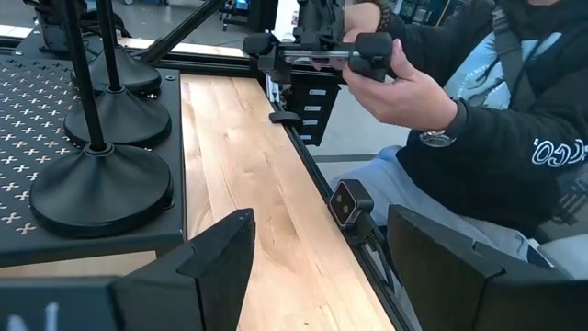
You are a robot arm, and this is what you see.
Input: The thin black stem @ 76,47 is not as close as the dark sleeve @ 527,146 to which side edge of the photo, right or left?
A: left
B: right
Output: B: right
Input: Leaving out the nearer of the thin black stem @ 76,47 and the dark sleeve @ 527,146 to the camera, is the dark sleeve @ 527,146 the one left?
A: no
B: yes
Output: B: yes
Input: As the camera sees it, on which side, left or right, is the thin black stem @ 76,47 free to be touched without a sideways swipe also catching the dark sleeve @ 527,146?
A: right
B: left
Output: B: left
